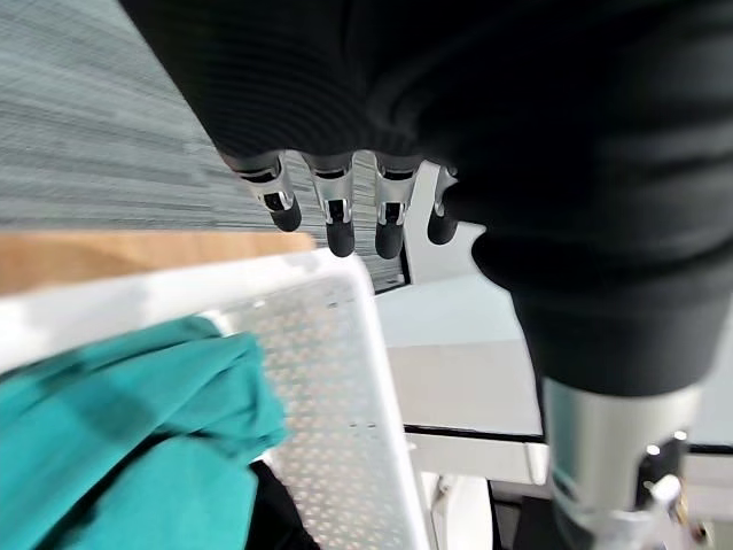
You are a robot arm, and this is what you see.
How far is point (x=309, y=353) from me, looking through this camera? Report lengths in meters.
About 0.24 meters from the camera.
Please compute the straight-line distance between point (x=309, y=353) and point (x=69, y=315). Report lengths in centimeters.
That's roughly 15 centimeters.
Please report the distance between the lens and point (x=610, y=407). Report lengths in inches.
2 inches from the camera.
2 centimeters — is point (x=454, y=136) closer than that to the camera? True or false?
false
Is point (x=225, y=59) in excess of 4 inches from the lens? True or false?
false
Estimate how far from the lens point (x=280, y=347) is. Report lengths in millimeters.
Maybe 243 millimeters.
